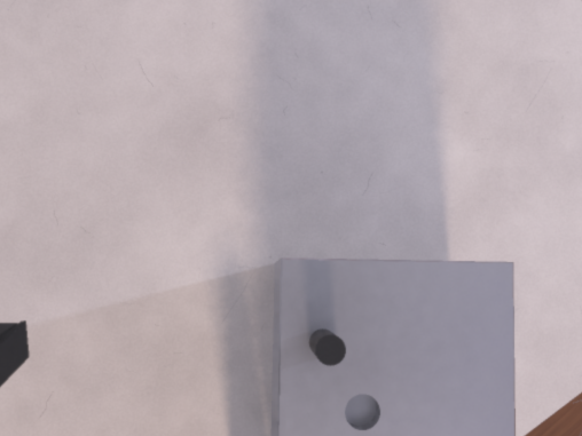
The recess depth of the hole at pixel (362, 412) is 7 millimetres.
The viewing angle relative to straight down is 5 degrees.
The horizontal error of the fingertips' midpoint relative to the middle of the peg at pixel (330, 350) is 12 millimetres.
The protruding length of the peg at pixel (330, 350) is 24 millimetres.
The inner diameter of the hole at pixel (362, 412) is 10 millimetres.
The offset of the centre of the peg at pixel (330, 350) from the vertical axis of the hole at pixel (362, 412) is 23 millimetres.
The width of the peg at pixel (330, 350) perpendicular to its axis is 8 millimetres.
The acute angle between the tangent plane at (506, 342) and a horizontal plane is 1 degree.
